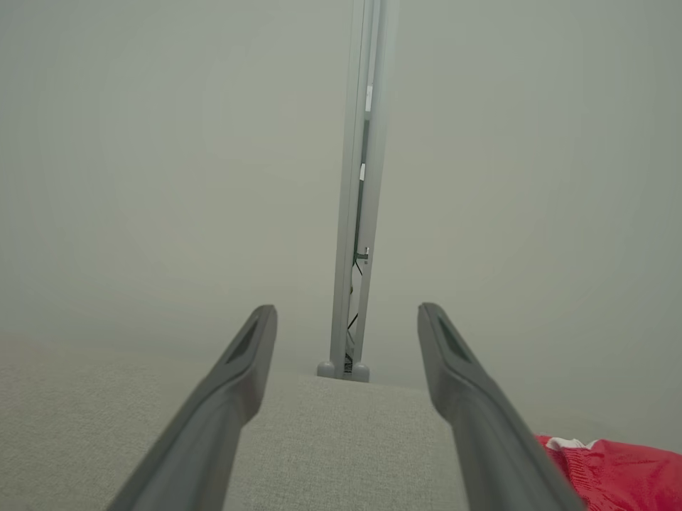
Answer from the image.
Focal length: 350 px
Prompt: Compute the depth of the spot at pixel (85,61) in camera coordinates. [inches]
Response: 26.7

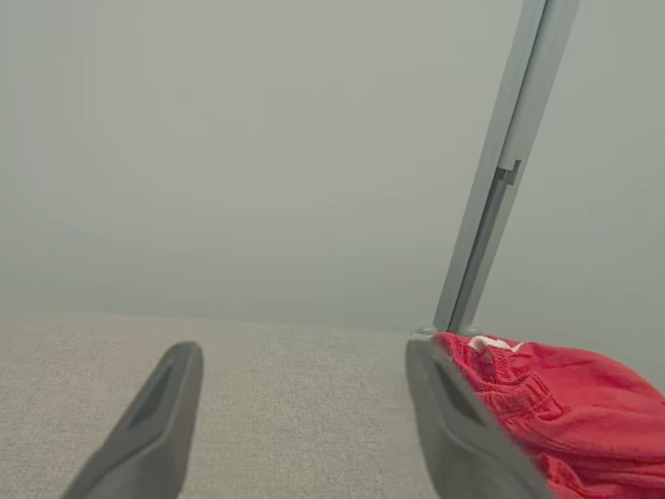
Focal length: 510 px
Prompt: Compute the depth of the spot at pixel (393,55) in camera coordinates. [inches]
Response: 25.7

